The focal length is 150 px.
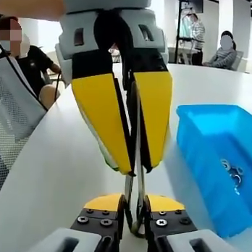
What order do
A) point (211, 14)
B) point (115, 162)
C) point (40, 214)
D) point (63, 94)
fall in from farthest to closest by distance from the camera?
point (211, 14), point (63, 94), point (40, 214), point (115, 162)

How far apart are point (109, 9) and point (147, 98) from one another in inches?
3.83

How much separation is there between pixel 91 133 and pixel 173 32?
426.9cm

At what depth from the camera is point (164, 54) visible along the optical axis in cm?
9.0

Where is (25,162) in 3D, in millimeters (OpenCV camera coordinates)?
(-146, 51, 183)

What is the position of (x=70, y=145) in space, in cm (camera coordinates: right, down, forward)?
(-8.2, 2.8, 21.6)

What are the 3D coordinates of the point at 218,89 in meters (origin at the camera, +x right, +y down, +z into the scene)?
(0.293, -0.118, 0.414)

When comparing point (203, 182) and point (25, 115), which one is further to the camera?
point (25, 115)

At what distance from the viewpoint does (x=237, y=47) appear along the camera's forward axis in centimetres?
280.7

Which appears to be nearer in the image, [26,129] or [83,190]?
[83,190]

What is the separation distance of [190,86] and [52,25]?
4367 mm

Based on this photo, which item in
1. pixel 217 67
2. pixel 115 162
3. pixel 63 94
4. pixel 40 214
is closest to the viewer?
pixel 115 162

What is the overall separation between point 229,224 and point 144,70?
0.423 ft

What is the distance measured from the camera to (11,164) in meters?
0.20

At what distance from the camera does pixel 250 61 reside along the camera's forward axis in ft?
7.32

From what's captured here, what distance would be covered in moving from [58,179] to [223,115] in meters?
0.25

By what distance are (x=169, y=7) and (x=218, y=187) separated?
4.54 meters

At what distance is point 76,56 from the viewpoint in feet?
0.26

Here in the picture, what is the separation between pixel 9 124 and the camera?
22.2cm

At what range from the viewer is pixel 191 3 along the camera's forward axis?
129.2cm

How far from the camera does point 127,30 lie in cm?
9.6

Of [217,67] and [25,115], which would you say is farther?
[217,67]

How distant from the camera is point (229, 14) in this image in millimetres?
2430
